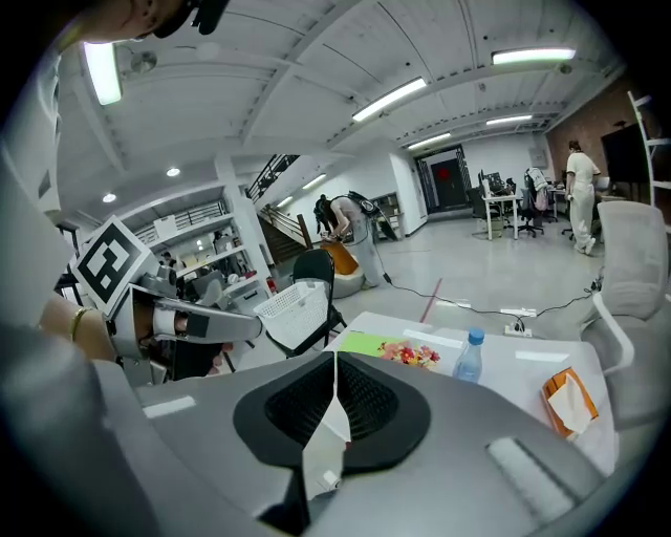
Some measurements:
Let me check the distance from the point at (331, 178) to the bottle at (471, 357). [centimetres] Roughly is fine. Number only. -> 567
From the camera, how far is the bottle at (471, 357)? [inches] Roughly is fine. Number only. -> 9
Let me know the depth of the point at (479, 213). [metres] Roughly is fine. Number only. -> 2.23
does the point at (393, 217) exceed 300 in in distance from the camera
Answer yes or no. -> no
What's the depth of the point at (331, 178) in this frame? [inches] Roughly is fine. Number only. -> 190
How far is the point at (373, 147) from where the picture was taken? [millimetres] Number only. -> 3566
